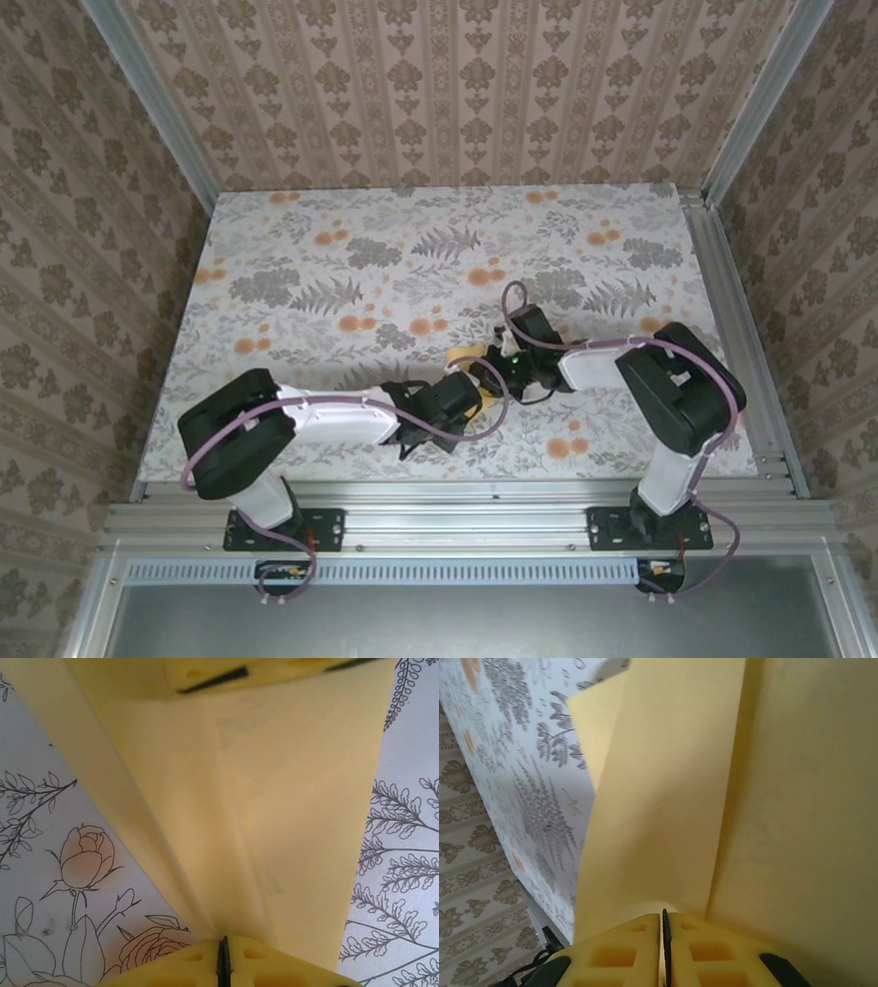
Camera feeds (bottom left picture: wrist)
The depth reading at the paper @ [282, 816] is 9.3 cm.
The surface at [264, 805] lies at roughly 9.3 cm from the camera.
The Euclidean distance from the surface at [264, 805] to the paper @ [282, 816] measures 0.6 cm.
